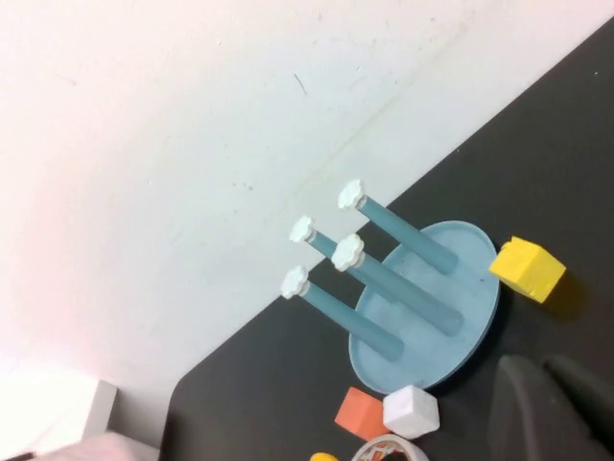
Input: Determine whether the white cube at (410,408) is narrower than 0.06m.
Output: Yes
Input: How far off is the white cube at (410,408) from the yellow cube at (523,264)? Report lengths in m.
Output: About 0.110m
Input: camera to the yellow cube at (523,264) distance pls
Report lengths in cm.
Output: About 34.6cm
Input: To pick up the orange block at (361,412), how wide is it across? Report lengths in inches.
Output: About 1.0in
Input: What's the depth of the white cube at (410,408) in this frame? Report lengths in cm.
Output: About 35.3cm
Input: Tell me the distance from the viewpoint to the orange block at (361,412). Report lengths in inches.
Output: About 15.6in
